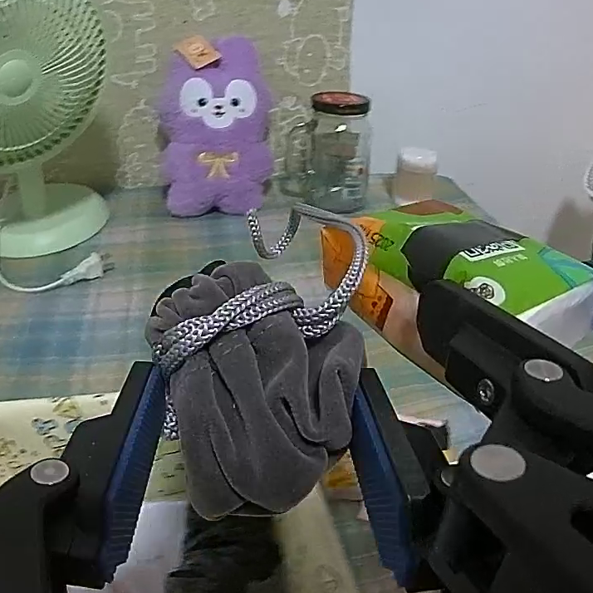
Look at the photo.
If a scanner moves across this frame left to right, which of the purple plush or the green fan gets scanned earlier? the green fan
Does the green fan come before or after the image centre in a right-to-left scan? after
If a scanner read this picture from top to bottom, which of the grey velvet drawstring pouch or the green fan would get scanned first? the green fan
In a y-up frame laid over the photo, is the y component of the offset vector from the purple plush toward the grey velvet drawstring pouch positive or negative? negative
